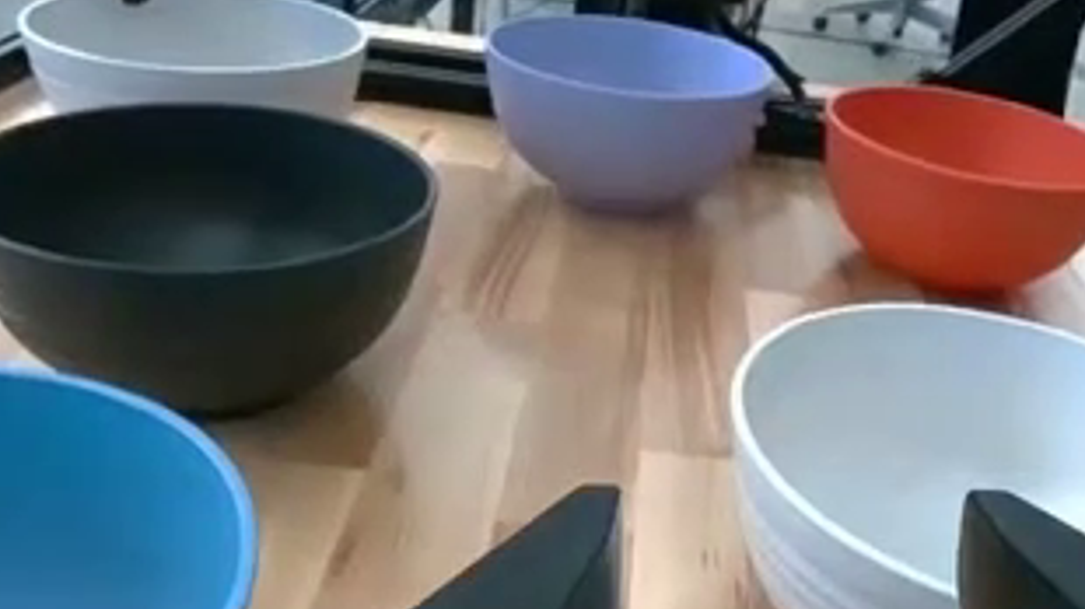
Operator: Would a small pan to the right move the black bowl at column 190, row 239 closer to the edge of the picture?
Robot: yes
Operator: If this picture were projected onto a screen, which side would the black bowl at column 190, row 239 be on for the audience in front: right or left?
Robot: left
